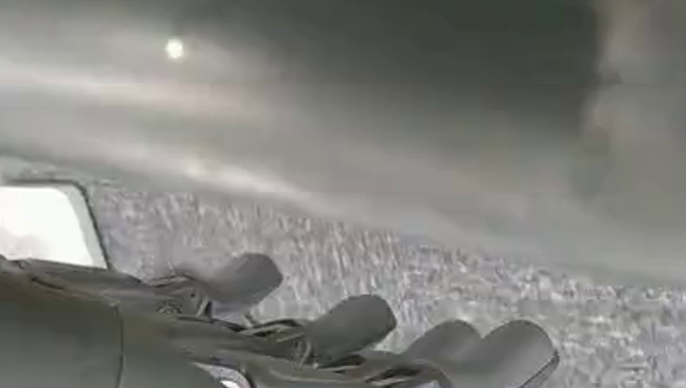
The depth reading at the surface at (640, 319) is 69.3 cm.
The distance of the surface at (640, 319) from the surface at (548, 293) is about 8.9 cm.
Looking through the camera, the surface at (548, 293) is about 73.7 cm away.
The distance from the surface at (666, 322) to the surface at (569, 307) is 9.1 cm.
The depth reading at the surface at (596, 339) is 73.0 cm.
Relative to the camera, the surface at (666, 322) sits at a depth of 68.0 cm.
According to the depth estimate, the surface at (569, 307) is 73.1 cm from the camera.
